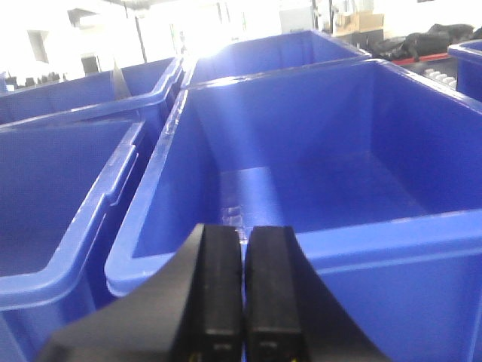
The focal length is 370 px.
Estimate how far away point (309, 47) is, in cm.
101.9
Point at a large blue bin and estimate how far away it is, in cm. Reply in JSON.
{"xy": [303, 48], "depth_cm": 103.0}
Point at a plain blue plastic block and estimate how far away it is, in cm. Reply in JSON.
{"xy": [84, 98], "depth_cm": 85.4}
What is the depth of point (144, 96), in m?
0.543
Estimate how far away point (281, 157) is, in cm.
67.7
